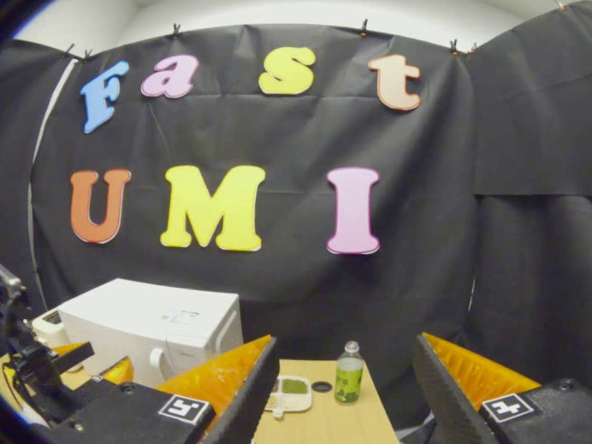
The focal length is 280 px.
The spot at pixel 157,74 to the microwave oven at pixel 154,322, how far? Reply in plain English. Straight-line distance, the spot at pixel 157,74 to the microwave oven at pixel 154,322: 98.5 centimeters.
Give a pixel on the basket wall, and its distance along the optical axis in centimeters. I don't see any basket wall in this image.
